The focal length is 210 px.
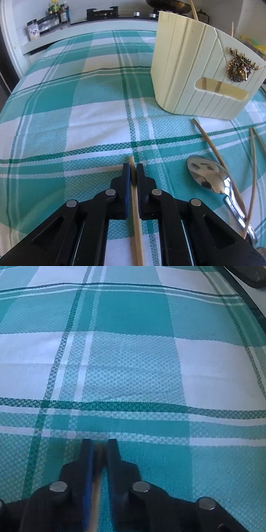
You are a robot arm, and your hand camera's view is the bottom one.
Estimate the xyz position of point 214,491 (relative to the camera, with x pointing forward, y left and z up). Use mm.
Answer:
(117, -53, -57)

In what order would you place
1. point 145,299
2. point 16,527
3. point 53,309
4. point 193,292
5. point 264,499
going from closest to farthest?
point 16,527 → point 264,499 → point 53,309 → point 145,299 → point 193,292

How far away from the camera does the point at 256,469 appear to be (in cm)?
12.5

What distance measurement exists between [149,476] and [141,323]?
13.7 cm

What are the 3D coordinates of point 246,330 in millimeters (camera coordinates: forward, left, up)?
(202, -127, 72)

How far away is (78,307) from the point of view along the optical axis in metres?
0.200

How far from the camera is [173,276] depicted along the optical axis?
0.259 m

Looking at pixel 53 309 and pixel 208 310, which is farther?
pixel 208 310

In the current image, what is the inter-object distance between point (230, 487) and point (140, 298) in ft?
0.661

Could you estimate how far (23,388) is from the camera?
0.142 metres

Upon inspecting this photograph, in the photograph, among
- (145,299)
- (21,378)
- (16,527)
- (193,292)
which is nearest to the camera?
(16,527)

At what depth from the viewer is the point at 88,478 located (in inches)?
3.44

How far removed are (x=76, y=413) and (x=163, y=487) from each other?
72mm

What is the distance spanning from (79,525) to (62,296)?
8.88 inches

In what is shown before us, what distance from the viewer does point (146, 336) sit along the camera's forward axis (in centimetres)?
18.3

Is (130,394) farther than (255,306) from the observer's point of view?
No

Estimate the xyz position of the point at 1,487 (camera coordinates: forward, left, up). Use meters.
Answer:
(0.103, 0.077, -0.056)

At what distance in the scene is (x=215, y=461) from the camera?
128mm

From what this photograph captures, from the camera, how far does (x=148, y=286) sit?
0.236m

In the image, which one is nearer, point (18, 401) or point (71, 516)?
point (71, 516)

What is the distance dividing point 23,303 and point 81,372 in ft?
0.434

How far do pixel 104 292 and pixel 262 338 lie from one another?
0.609 feet

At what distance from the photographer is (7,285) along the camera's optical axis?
225 millimetres
